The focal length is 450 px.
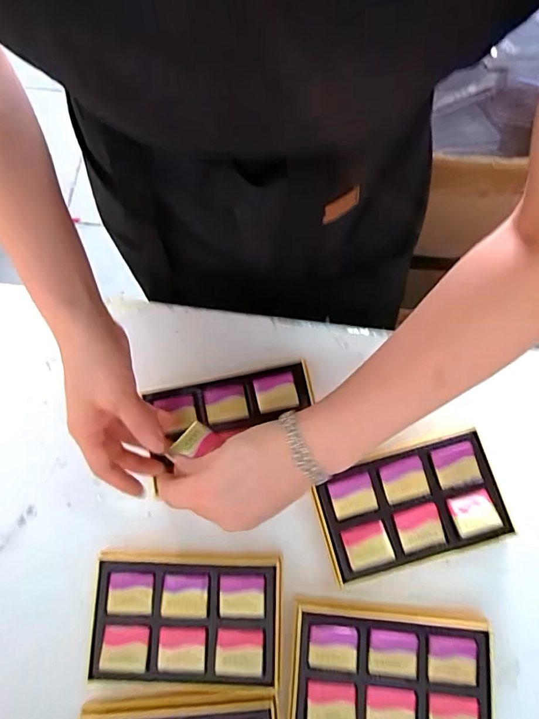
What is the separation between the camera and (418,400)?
11.42 inches

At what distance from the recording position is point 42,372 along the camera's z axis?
48.8cm

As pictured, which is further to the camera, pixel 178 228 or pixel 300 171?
pixel 178 228

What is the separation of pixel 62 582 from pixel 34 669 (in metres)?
0.075

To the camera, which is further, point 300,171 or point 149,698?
point 149,698

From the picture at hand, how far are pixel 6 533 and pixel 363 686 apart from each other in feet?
1.171

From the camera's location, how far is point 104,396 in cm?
32.7

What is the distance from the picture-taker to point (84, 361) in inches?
12.87

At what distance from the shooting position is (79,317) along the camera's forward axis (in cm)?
33.2

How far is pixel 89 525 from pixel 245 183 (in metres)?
0.352

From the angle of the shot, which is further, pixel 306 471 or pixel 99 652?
pixel 99 652

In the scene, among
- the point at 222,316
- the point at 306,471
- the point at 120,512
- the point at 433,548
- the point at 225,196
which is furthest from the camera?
the point at 222,316

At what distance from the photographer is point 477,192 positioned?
1.985 feet

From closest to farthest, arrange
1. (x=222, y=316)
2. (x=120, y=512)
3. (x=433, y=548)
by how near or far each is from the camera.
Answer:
(x=433, y=548)
(x=120, y=512)
(x=222, y=316)

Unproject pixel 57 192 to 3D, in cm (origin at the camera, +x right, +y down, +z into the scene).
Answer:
(-16.3, -12.9, 35.0)

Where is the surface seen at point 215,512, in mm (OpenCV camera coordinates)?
(-36, 102, 304)

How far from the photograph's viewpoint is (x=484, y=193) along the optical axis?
0.598m

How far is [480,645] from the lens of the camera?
38.3 cm

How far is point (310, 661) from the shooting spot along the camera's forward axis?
38.4 centimetres

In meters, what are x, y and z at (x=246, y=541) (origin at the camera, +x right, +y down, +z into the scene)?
(-0.021, 0.170, 0.426)

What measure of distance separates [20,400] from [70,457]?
8.2 centimetres

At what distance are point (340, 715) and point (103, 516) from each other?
272mm

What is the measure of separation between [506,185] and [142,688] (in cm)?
67.0
